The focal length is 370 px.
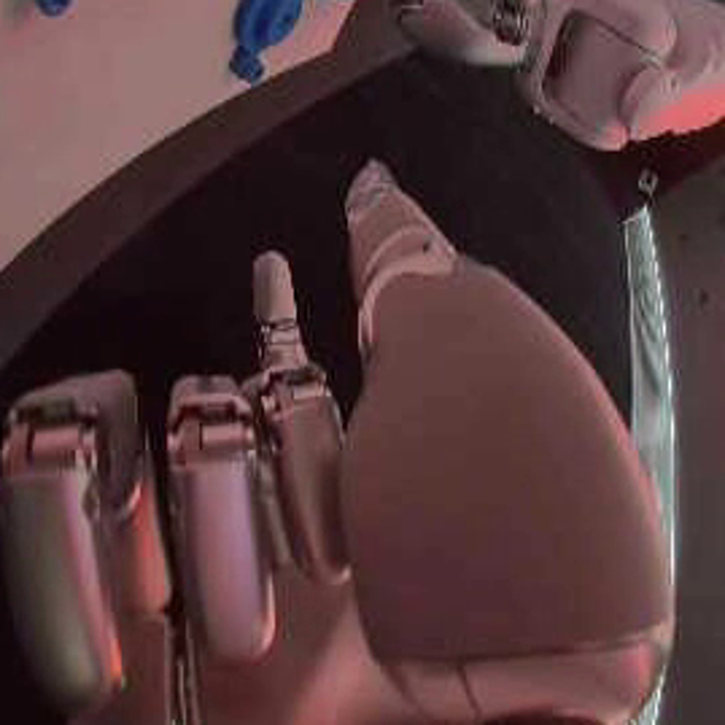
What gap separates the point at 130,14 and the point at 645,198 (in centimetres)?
306.4

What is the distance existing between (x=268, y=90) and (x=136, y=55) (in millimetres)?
197

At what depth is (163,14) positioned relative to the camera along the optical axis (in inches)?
5.40

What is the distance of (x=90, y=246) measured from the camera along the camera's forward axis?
23.7cm

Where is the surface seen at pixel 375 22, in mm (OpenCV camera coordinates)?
(16, -358, 397)

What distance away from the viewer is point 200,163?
1.020 feet

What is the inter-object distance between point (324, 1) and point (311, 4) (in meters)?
0.020

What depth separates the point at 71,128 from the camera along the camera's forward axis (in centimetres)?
13.6

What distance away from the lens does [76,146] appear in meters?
0.149

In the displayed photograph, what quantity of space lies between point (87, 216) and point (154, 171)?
0.215 feet

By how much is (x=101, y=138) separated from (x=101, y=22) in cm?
6.9

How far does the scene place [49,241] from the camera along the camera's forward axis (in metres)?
0.187

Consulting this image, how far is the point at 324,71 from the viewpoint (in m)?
0.397

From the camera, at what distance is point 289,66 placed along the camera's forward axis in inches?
12.03

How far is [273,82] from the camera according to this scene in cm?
31.5

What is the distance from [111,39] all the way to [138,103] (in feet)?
0.184

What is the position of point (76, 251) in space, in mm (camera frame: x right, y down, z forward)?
(-220, -65, 224)

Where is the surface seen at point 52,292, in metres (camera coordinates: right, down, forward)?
(-0.241, -0.040, 0.220)
